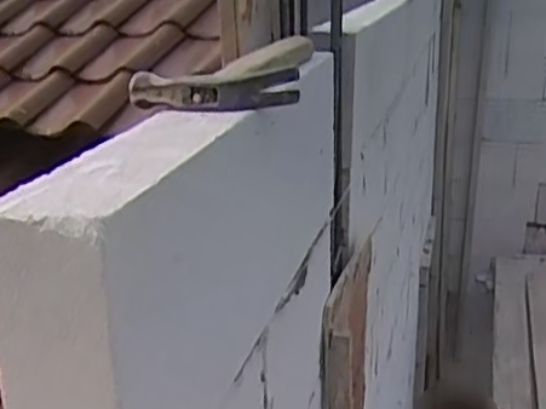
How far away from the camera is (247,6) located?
894 mm

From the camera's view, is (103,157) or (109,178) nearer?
(109,178)

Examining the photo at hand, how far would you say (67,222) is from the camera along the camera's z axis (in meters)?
0.37

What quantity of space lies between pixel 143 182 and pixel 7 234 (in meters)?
0.08

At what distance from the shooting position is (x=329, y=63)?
973mm

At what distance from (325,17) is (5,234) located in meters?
0.82

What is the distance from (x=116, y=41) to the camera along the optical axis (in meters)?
2.53

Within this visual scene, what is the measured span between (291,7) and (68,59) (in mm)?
1762

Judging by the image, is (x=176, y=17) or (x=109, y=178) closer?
(x=109, y=178)

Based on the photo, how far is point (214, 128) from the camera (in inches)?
21.24

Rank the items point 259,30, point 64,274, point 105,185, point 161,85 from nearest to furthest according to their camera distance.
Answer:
point 64,274 < point 105,185 < point 161,85 < point 259,30

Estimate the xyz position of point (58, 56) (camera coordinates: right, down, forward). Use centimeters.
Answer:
(-82.0, -56.8, 282.8)

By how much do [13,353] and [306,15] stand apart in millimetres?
852

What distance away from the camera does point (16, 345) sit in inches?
15.56

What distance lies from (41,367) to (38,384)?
1.2 cm

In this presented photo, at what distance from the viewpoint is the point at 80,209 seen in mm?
375

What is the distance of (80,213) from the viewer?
1.213 feet

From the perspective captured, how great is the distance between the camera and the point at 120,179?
42.2 centimetres

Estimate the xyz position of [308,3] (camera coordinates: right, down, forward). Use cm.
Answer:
(5.2, -30.2, 111.8)

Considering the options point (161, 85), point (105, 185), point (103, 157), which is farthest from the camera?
point (161, 85)

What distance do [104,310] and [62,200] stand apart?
62 millimetres

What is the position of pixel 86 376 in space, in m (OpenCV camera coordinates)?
(-0.099, 0.092, 0.393)

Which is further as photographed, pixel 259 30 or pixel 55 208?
pixel 259 30
